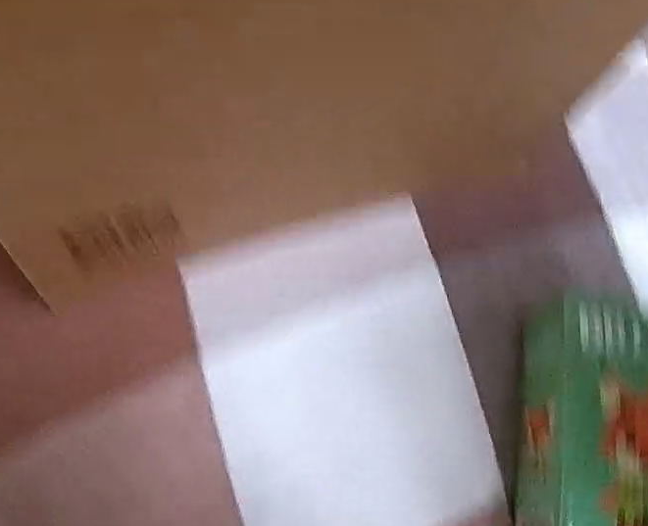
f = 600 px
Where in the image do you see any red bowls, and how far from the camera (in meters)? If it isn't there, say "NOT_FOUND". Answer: NOT_FOUND
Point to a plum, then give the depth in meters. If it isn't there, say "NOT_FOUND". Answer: NOT_FOUND
